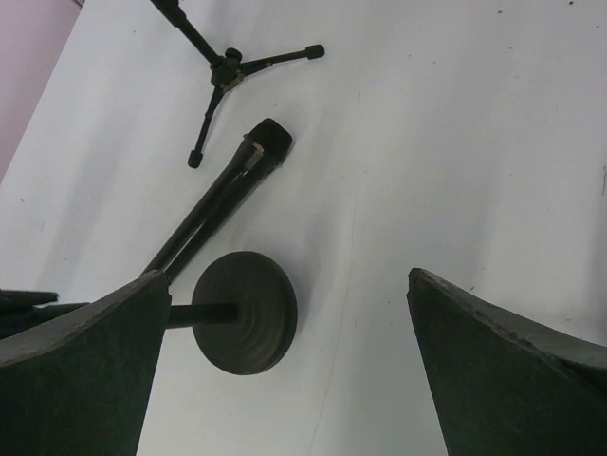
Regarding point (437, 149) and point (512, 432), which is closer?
point (512, 432)

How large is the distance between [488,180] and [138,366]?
0.337 meters

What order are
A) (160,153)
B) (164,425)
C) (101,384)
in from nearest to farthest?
(101,384) < (164,425) < (160,153)

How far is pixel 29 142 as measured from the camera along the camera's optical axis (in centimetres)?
70.1

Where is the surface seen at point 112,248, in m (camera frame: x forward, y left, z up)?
(0.531, 0.254, -0.027)

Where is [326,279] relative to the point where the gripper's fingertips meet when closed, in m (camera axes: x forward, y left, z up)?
(0.247, -0.028, -0.032)

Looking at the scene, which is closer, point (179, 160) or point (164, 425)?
point (164, 425)

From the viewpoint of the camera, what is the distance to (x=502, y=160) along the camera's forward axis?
14.39 inches

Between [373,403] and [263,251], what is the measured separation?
18.4 centimetres

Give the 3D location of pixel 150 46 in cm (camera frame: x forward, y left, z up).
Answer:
(64.2, 24.5, 29.1)

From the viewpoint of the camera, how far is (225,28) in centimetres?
57.9

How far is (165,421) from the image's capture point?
41.8 centimetres

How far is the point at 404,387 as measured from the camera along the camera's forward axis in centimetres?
33.9

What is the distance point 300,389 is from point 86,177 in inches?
17.92

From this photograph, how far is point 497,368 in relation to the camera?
3.45 inches

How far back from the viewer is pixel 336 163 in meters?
0.434

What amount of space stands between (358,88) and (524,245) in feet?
0.773

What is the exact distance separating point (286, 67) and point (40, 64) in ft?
1.920

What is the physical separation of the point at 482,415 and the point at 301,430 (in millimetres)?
302

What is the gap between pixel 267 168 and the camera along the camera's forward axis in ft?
1.452

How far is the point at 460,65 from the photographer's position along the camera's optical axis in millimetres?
412

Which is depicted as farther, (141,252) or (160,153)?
(160,153)

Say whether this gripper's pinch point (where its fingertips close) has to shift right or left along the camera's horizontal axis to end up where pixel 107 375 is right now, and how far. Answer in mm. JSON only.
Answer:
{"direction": "left", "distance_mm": 42}

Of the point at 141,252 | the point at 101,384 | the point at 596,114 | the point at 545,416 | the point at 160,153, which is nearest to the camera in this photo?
the point at 545,416

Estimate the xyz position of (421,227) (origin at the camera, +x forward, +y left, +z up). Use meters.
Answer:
(0.376, -0.107, 0.000)

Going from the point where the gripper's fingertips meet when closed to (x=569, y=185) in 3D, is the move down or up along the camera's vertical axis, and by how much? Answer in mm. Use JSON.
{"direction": "up", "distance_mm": 52}

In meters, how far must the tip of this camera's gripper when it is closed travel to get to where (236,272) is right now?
0.249
